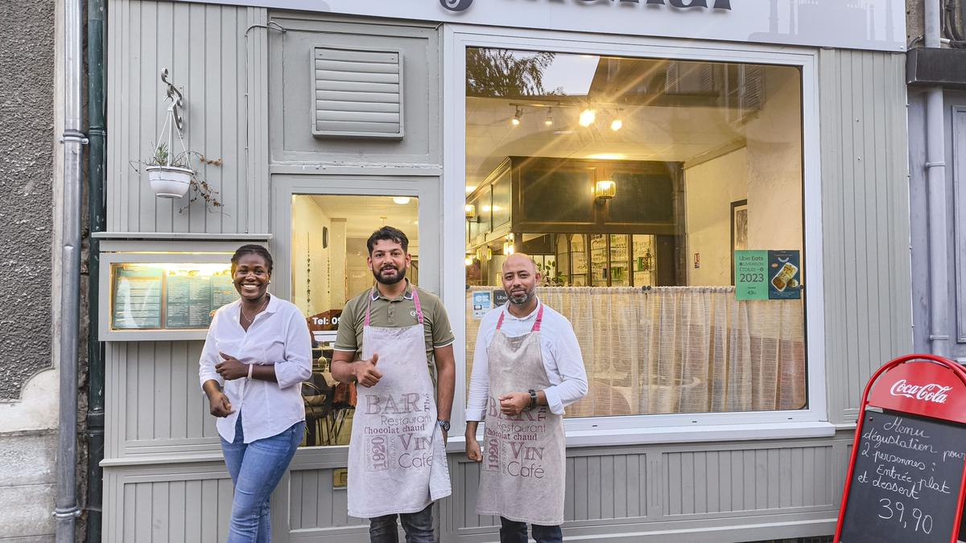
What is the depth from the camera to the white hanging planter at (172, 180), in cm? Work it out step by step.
Edge pixels: (146, 172), (193, 172)
Physical size across the view ≈ 26.1 cm
Size in pixels = 193 − 146 = 47 px
Focal length ≈ 560 px
Depth = focal length × physical size / size in pixels = 560 × 26.1 / 47 = 311.0 cm
